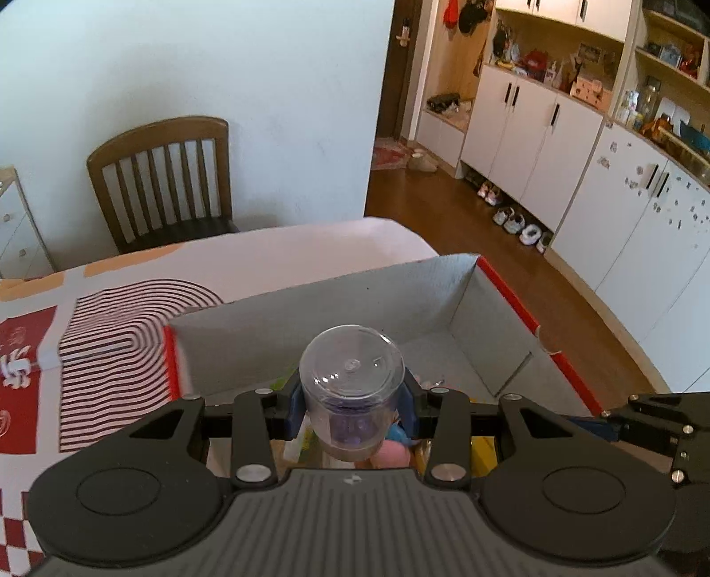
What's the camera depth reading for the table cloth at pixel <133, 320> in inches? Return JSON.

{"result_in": 12}

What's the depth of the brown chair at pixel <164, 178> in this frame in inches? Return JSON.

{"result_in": 35}

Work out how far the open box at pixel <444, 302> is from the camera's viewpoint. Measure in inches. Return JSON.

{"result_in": 13}

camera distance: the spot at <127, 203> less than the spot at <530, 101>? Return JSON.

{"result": true}

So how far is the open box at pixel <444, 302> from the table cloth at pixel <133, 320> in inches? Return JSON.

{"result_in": 13}

